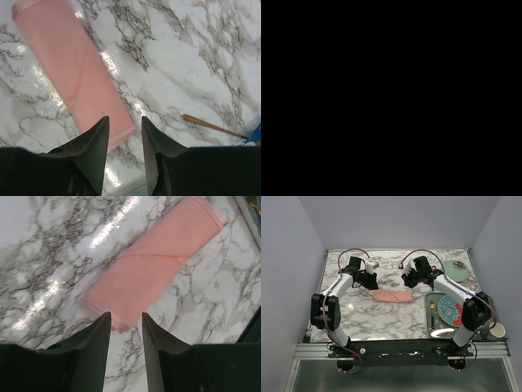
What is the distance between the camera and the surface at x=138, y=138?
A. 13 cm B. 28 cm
B
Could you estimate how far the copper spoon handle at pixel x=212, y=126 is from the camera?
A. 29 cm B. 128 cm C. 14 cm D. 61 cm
A
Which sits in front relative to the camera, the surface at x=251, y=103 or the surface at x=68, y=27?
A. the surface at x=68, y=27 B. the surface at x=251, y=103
A
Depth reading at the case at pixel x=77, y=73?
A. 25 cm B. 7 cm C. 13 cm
A
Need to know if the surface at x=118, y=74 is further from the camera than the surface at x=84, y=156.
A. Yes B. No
A
